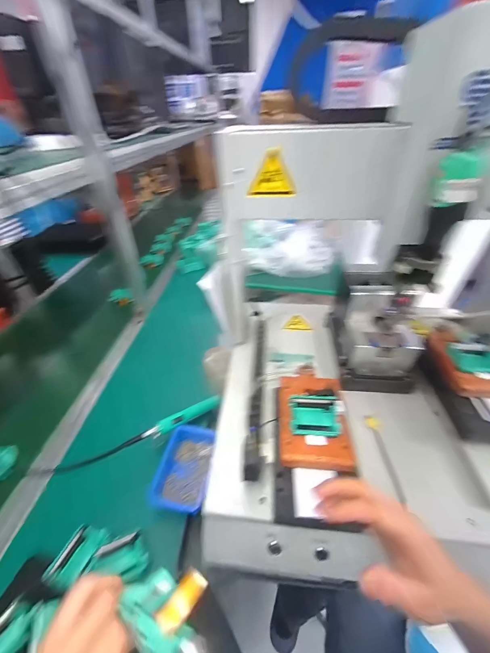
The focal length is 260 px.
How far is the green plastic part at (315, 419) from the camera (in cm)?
39.7
